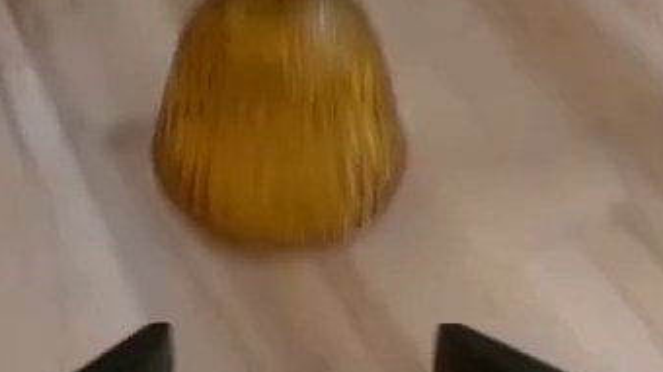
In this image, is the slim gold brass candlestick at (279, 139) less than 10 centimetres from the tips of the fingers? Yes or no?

yes

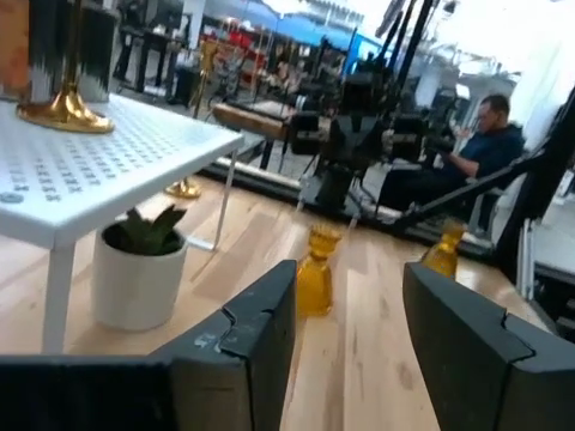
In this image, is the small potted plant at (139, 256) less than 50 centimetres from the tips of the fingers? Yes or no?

yes

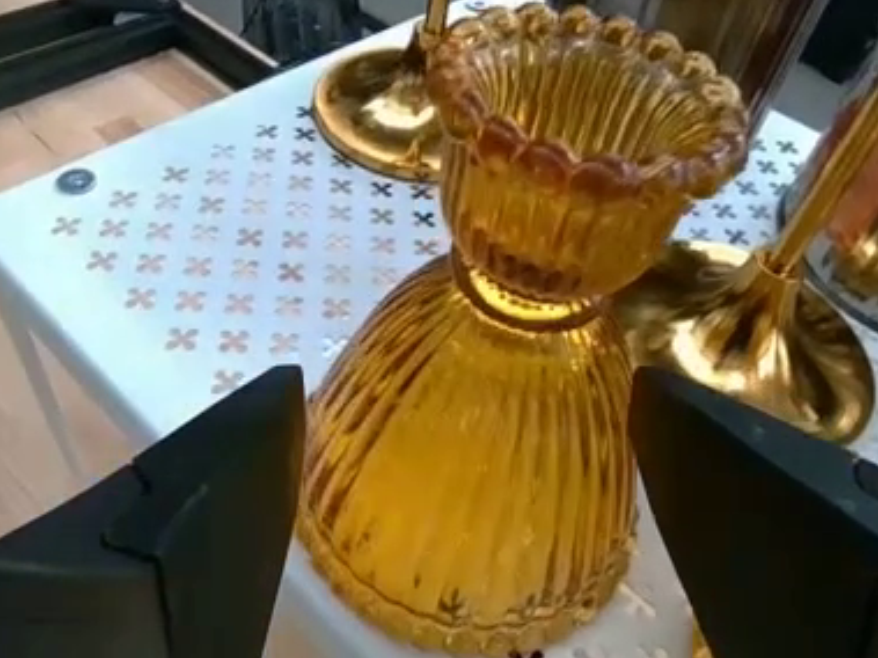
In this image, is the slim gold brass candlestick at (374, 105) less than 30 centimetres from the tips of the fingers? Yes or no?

yes

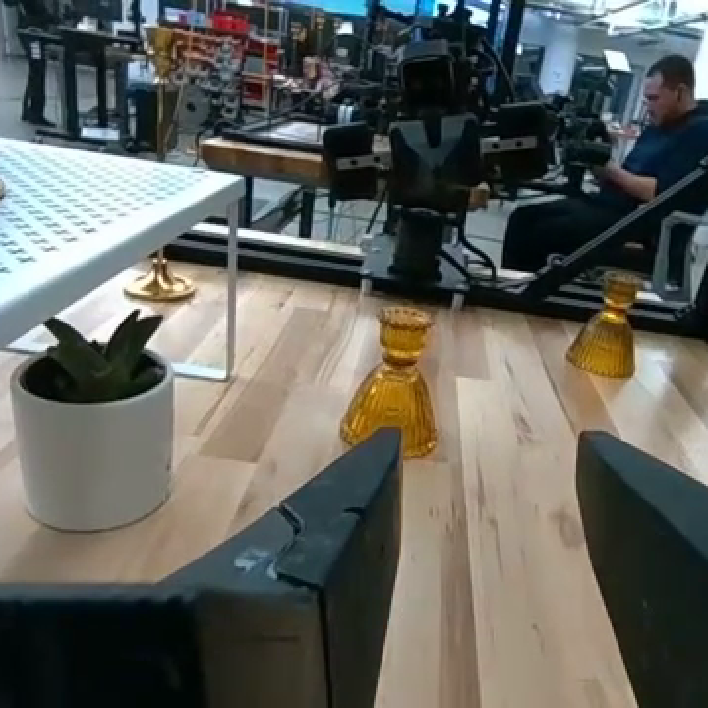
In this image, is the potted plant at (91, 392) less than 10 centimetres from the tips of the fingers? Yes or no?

no

